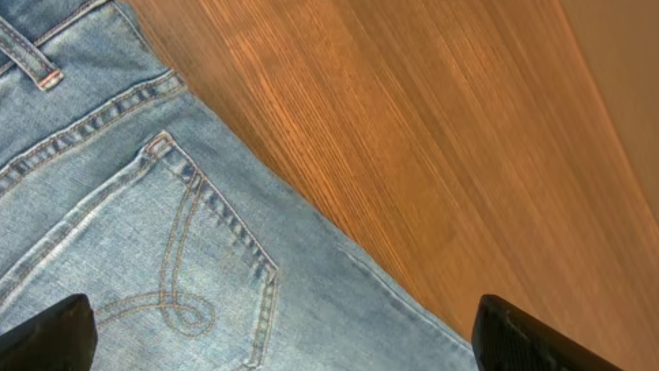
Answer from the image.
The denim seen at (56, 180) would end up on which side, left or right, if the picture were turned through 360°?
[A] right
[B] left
B

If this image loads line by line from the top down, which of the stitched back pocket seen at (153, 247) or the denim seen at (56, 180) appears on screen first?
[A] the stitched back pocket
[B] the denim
B

